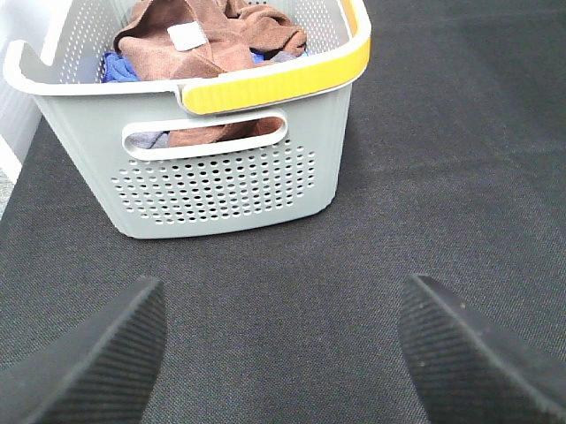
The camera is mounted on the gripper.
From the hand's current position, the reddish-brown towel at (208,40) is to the left.
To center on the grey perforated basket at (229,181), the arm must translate left.
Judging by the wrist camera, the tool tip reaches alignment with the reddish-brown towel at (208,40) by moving up.
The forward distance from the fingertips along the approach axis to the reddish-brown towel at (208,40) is 432 millimetres.
